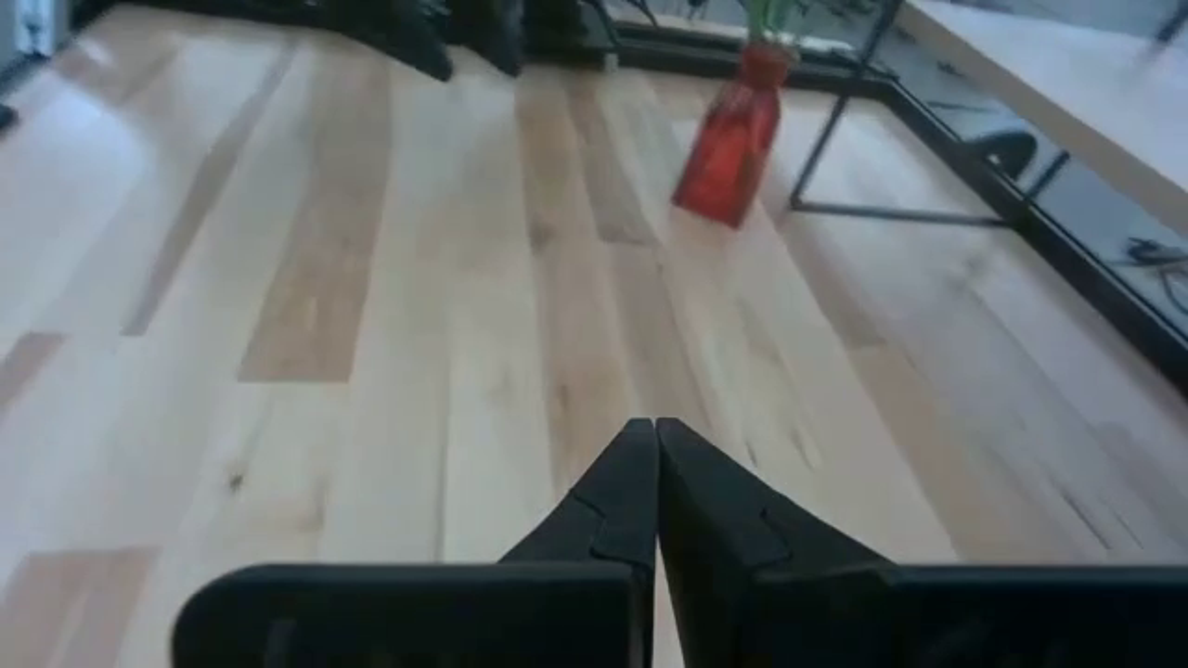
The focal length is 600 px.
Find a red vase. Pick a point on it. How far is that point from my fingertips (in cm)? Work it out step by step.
Where the fingertips would meet: at (654, 439), depth ~ 10.9 cm
Red vase: at (736, 136), depth ~ 38.7 cm
Ahead = object depth - fingertip depth = 38.7 - 10.9 = 27.8 cm
Right of the fingertips ~ 7.9 cm
Down from the fingertips ~ -14.7 cm
Total distance = sqrt(ahead**2 + right**2 + down**2) = sqrt(27.8**2 + 7.9**2 + (-14.7)**2) = 32.4 cm
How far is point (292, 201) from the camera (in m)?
0.35
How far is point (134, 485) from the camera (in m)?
0.22
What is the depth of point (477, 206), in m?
0.38
